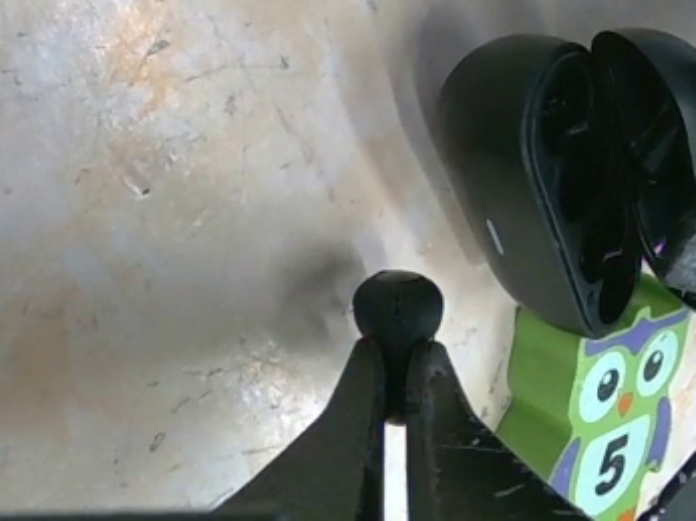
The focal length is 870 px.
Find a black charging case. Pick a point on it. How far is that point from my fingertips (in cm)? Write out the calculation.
Where the fingertips would meet: at (402, 365), depth: about 14.9 cm
Black charging case: at (580, 131), depth: about 14.1 cm
Ahead = object depth - fingertip depth = 14.1 - 14.9 = -0.8 cm
Right of the fingertips: about 2.9 cm
Down from the fingertips: about -3.9 cm
Distance = sqrt(ahead^2 + right^2 + down^2) = sqrt((-0.8)^2 + 2.9^2 + (-3.9)^2) = 4.9 cm
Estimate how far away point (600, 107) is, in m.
0.142
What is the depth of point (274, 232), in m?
0.145
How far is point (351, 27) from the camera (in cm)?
14.3
